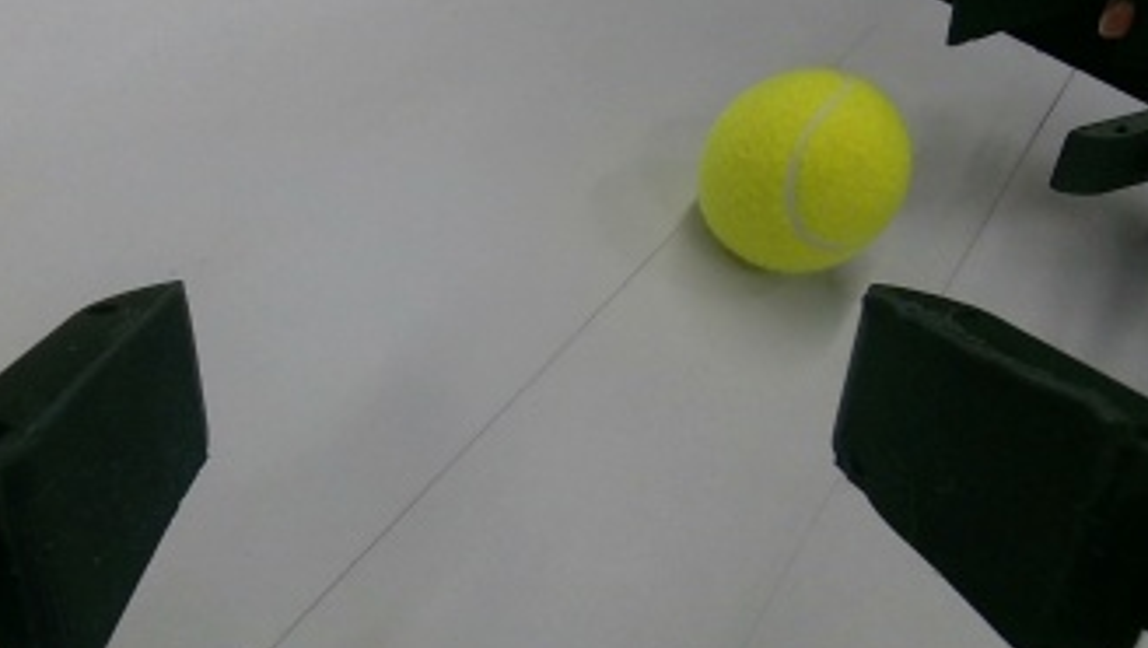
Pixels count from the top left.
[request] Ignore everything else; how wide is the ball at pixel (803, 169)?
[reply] 0.065 m
